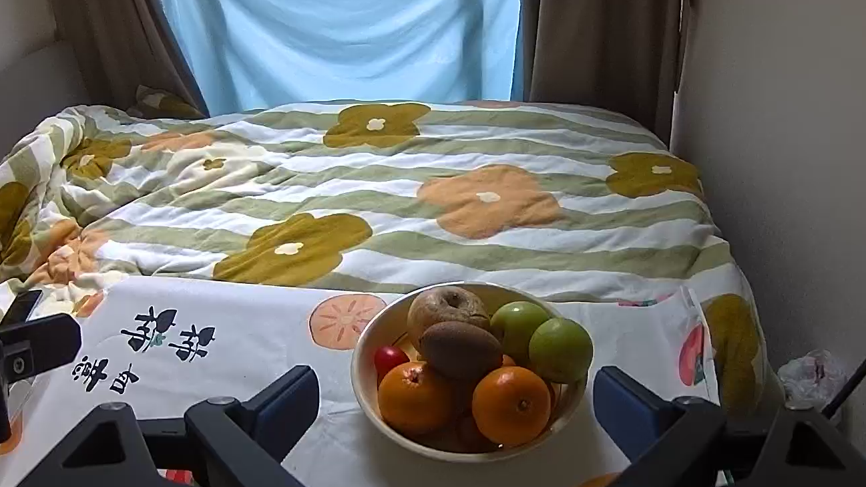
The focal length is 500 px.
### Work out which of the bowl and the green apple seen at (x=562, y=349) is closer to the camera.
the green apple

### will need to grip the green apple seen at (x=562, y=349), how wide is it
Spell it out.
two inches

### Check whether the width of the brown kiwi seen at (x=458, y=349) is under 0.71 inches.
no

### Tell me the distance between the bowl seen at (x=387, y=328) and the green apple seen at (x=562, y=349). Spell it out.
seven inches

